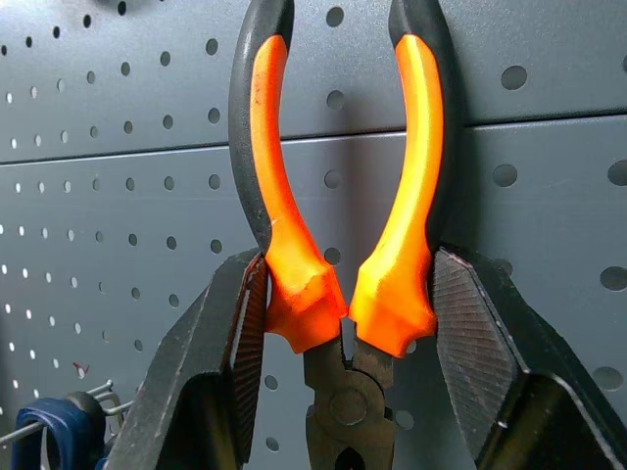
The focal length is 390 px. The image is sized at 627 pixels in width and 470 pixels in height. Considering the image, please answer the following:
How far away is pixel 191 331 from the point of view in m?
0.068

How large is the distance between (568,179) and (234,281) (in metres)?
0.097

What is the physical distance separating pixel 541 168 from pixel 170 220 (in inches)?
6.00

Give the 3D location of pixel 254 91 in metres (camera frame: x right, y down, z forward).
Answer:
(-0.013, -0.033, 0.090)

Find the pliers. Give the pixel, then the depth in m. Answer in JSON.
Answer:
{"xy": [394, 268], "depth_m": 0.085}

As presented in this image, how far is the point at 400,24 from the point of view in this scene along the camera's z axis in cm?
9.6

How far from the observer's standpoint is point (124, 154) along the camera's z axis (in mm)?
198

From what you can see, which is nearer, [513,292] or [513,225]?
[513,292]

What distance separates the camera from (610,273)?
0.349 ft

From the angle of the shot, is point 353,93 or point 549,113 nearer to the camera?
point 549,113

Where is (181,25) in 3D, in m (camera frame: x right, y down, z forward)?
(-0.056, -0.091, 0.168)

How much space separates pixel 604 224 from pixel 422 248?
0.060 metres

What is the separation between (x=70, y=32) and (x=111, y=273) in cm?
13.3

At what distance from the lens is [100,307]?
0.219 metres

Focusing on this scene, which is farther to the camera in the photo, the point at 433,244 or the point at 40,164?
the point at 40,164

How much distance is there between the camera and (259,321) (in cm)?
7.9

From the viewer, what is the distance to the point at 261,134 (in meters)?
0.092

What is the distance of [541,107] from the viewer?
0.108 meters
